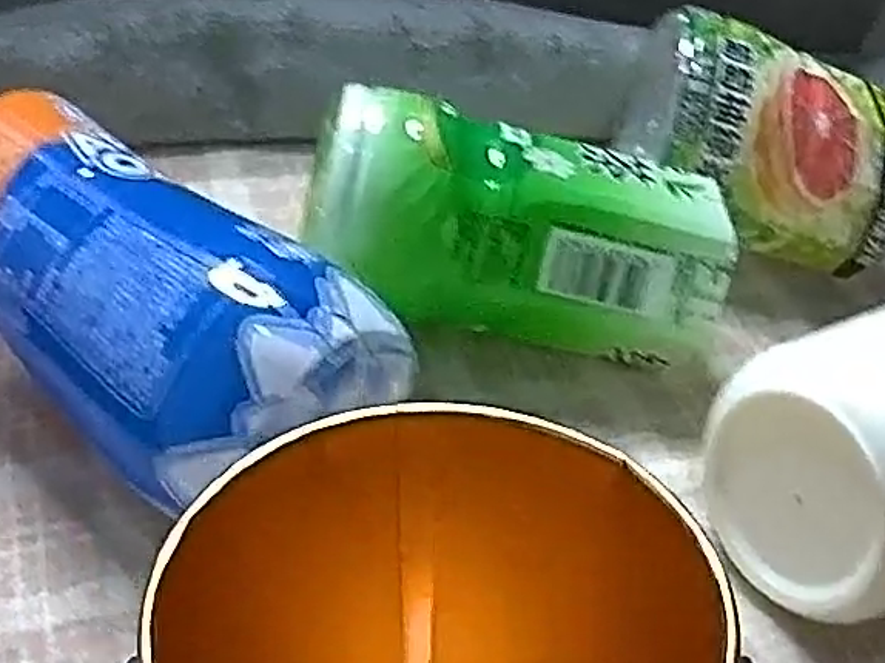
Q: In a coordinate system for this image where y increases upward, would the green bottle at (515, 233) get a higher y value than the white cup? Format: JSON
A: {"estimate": "yes"}
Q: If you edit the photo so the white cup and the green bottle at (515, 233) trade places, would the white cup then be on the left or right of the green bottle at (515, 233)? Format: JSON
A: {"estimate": "left"}
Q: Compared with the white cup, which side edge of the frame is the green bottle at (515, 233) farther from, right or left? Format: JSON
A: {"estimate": "right"}
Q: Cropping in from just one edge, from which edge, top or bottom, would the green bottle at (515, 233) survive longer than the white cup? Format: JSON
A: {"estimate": "bottom"}
